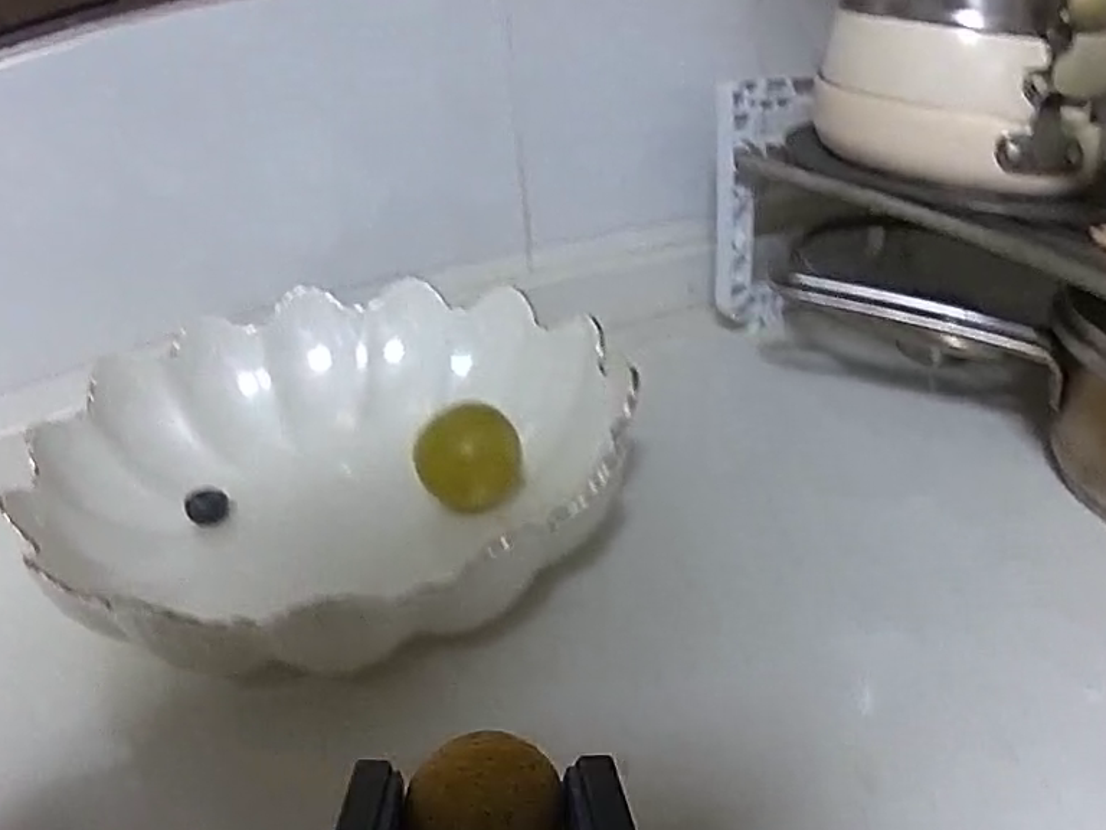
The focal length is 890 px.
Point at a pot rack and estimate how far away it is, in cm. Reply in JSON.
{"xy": [1017, 203], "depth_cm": 36.1}
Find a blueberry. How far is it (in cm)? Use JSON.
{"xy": [210, 506], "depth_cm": 41.6}
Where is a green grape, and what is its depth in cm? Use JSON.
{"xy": [465, 458], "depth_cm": 38.6}
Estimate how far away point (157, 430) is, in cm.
45.1
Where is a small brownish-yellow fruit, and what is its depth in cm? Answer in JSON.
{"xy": [484, 811], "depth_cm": 11.4}
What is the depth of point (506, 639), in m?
0.352
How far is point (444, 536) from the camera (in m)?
0.396
